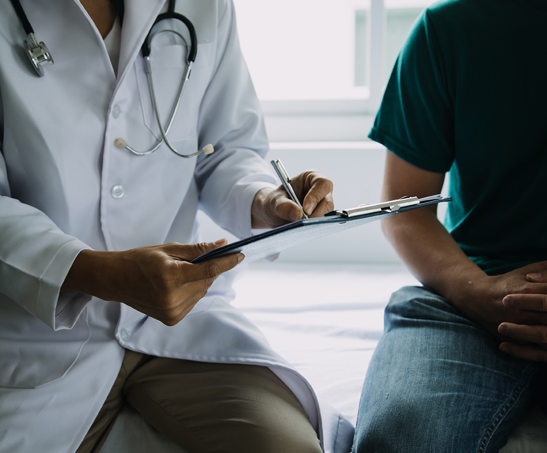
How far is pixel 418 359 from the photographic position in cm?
85

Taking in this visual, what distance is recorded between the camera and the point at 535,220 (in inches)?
37.8

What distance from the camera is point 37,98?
2.53 ft

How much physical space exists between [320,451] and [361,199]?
1217mm

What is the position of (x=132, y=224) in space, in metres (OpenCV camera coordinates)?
(-0.27, 0.00, 0.88)

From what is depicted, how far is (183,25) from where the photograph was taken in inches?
36.9

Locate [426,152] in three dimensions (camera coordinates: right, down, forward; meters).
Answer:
(0.35, -0.17, 1.04)

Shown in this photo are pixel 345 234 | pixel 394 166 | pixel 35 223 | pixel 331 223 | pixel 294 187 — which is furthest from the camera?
pixel 345 234

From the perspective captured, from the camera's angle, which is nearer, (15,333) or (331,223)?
(331,223)

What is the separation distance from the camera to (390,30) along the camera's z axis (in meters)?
2.25

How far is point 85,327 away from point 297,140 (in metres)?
1.47

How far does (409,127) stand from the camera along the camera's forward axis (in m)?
1.05

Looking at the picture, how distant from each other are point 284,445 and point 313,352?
0.50 m

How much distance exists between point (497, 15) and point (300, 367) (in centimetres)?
92

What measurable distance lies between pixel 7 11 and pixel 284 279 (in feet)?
3.92

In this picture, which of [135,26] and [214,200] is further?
[214,200]

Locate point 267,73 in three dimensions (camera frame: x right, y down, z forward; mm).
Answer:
(-28, -772, 2287)

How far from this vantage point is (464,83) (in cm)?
99

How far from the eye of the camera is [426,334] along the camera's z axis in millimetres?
896

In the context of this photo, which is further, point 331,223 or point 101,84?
point 101,84

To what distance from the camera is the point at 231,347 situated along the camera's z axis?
0.86 meters

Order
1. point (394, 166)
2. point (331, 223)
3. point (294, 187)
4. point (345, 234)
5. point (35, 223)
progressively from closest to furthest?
point (331, 223), point (35, 223), point (294, 187), point (394, 166), point (345, 234)

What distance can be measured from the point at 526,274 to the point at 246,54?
1.85 meters
